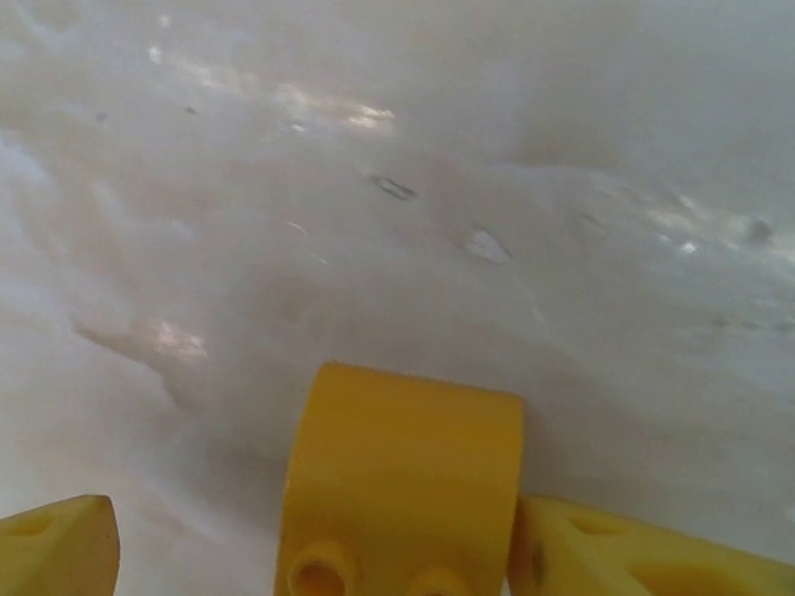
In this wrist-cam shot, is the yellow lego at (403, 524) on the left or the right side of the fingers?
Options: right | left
right
